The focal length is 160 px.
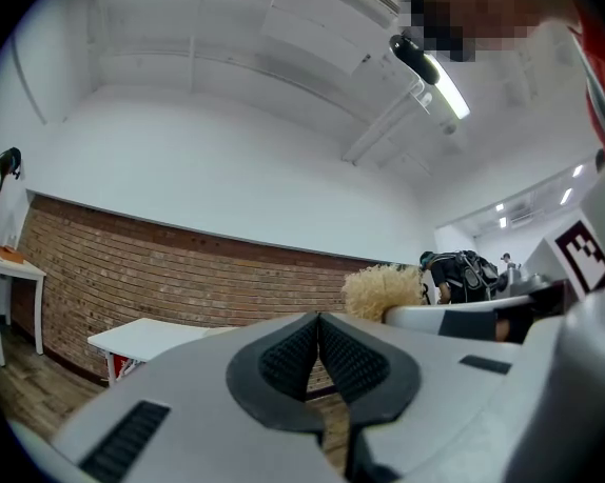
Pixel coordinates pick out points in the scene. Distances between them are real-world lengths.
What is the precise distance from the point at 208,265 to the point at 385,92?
2766 millimetres

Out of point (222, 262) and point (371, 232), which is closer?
point (222, 262)

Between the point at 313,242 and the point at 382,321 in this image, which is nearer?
the point at 382,321

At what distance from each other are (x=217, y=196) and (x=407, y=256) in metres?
2.55

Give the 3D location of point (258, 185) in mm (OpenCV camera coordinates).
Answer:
(-418, -525, 1439)

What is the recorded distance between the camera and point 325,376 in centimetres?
138.8

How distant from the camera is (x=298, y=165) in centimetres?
170.9

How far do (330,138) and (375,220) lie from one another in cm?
143.1

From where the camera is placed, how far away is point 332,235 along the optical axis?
1632mm

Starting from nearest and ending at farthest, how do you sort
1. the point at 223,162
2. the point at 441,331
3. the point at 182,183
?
the point at 441,331 < the point at 182,183 < the point at 223,162

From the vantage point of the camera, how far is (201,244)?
1.23 metres

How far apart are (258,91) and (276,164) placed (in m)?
1.11

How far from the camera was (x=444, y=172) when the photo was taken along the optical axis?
2.28m

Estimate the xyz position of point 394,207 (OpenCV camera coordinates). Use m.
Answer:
(1.510, -0.551, 2.330)

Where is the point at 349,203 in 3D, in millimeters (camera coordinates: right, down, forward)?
(578, -471, 1880)

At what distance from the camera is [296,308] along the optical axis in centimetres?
140.5

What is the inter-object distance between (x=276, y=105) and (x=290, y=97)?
21.9 cm

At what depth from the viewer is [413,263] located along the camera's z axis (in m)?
2.16

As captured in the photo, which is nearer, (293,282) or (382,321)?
(382,321)

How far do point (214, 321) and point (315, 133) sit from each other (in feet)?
8.35

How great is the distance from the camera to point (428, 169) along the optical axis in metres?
2.48

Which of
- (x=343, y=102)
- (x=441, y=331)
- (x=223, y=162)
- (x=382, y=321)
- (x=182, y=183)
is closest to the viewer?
(x=441, y=331)

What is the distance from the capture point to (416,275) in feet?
0.35
